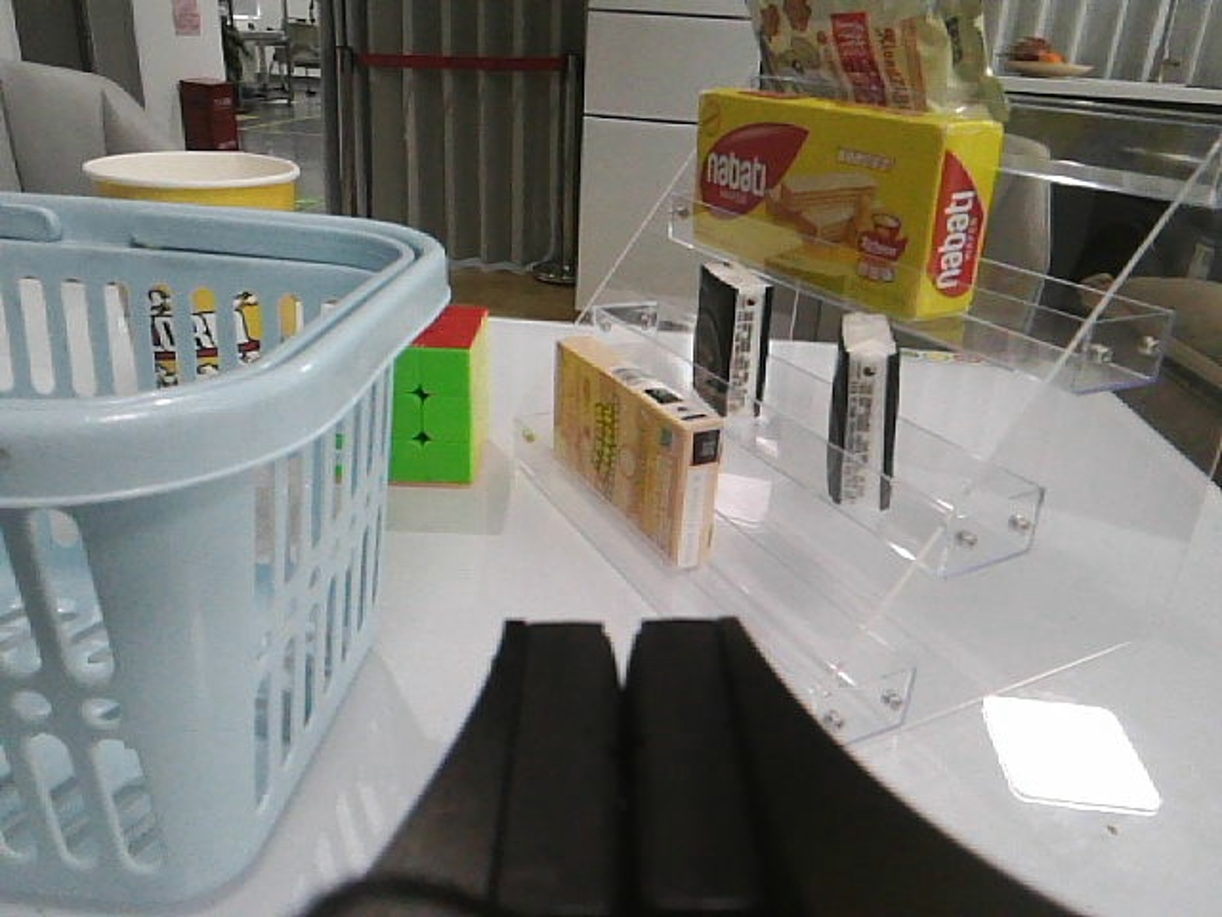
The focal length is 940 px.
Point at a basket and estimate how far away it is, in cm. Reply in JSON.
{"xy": [193, 516], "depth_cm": 22.5}
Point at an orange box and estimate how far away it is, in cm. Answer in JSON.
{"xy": [860, 201], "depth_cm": 46.2}
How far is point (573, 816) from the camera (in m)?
0.078
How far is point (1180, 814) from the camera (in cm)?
36.9
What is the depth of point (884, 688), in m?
0.430
